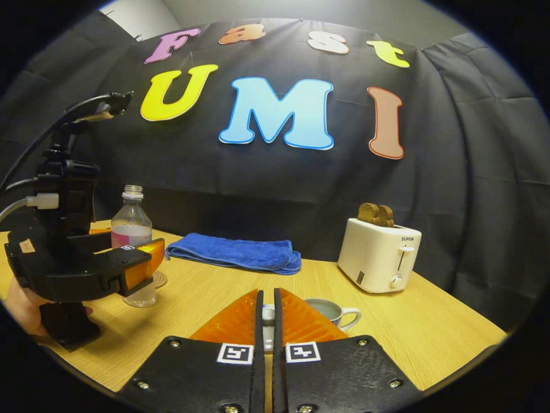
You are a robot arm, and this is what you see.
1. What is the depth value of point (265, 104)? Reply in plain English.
Depth: 576 mm.
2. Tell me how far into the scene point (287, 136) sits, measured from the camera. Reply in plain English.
577 mm, roughly.
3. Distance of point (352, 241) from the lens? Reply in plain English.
Somewhere near 481 mm.
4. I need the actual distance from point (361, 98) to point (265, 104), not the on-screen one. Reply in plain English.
Looks like 347 mm.
